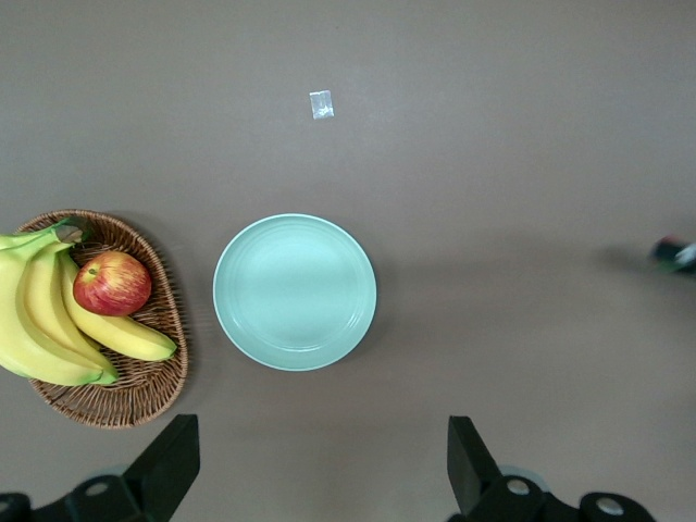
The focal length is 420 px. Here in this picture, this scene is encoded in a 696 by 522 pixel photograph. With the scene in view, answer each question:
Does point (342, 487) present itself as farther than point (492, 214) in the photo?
Yes

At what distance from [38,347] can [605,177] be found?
66.3 centimetres

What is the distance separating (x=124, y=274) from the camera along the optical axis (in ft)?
1.510

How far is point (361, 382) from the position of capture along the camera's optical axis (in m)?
0.555

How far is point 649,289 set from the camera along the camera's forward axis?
1.750 feet

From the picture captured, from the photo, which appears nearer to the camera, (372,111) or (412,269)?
(372,111)

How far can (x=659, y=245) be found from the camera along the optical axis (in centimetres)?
51.4

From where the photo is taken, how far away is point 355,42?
1.554 feet

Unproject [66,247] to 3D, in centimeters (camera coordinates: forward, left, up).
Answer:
(44.6, 30.3, 2.0)

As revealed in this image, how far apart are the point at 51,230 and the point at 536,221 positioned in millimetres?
541

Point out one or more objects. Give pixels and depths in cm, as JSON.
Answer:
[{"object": "small pale scrap", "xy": [321, 104], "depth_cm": 48.7}]

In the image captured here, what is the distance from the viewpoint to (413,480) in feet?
1.914

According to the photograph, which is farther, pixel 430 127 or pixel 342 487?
pixel 342 487

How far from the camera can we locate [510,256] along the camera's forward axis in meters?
0.524

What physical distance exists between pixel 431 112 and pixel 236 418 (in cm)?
46.1

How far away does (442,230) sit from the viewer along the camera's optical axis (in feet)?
1.696

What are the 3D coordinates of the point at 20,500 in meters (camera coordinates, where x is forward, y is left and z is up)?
(0.098, 0.077, -0.055)

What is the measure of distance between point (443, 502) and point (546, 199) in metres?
0.437
